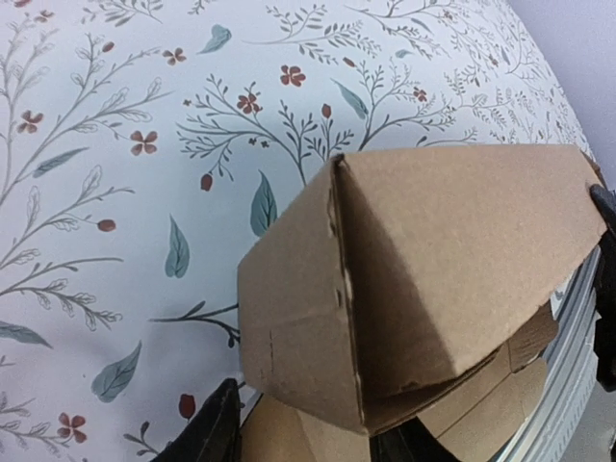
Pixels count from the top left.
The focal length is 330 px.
Before approaching the box @ (409,260), how far must I move horizontally and vertically to be lined up (m)?
0.019 m right and 0.057 m up
How far does the camera sit from the box @ (409,260) (m)?
0.058 m
